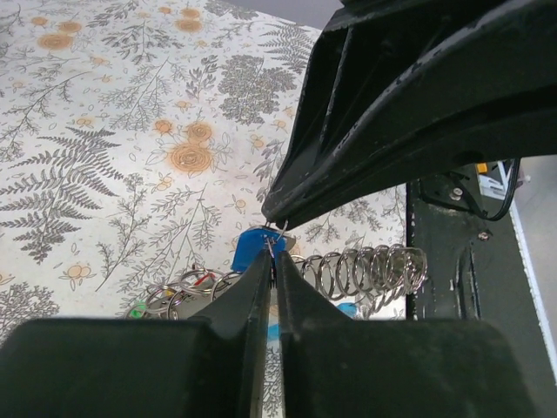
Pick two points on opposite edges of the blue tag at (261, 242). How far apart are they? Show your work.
Physical span ≈ 2.4 cm
Opposite edges: (234, 256), (281, 233)
Span in the image = √((281 - 234)² + (256 - 233)²) = 52 px
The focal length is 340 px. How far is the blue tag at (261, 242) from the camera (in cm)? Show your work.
Distance from the camera = focal length · physical span / span in the image = 340 · 2.4 / 52 = 15.7 cm
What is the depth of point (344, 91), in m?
0.12
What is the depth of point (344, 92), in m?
0.12
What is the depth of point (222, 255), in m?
0.29
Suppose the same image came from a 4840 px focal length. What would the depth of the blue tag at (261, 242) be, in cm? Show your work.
Distance from the camera = focal length · physical span / span in the image = 4840 · 2.4 / 52 = 223.4 cm
